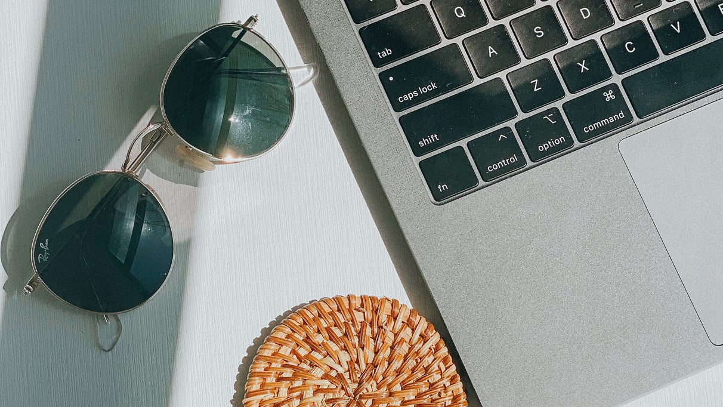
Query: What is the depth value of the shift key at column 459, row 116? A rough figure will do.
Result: approximately 505 millimetres
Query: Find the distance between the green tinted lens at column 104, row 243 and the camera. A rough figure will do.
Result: approximately 495 millimetres
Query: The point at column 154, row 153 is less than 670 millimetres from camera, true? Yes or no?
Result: yes
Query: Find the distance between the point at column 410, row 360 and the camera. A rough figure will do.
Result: approximately 500 millimetres
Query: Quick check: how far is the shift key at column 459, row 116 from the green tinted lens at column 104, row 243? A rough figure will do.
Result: approximately 135 millimetres
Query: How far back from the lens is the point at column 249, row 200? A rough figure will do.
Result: approximately 519 millimetres
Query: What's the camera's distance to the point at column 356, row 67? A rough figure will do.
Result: approximately 504 millimetres
